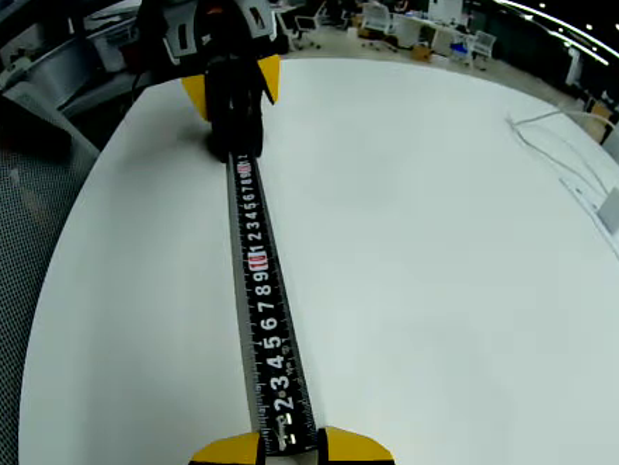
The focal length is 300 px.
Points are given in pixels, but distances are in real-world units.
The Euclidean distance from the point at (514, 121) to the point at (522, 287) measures 33.9 centimetres.
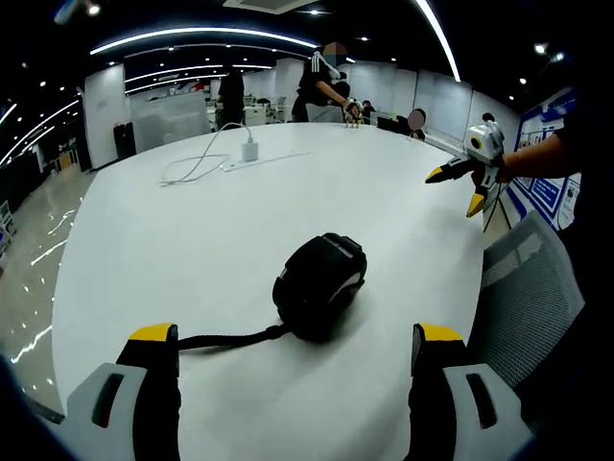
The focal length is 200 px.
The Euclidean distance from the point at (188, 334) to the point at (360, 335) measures 17.5 centimetres.
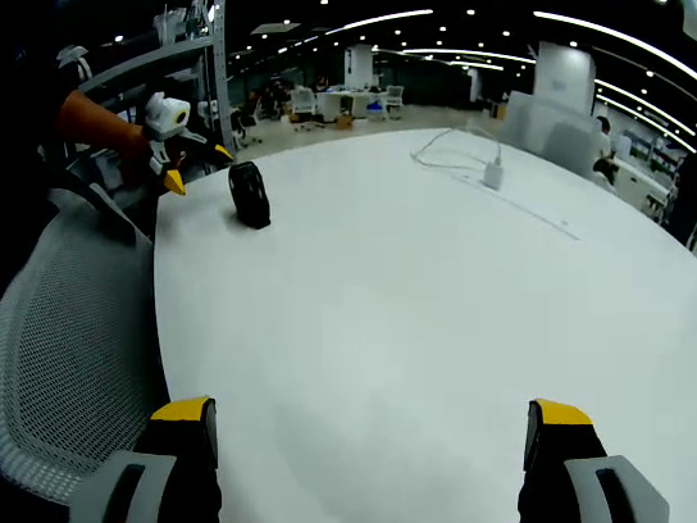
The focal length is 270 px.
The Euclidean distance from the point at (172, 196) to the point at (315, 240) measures 47.1 centimetres.
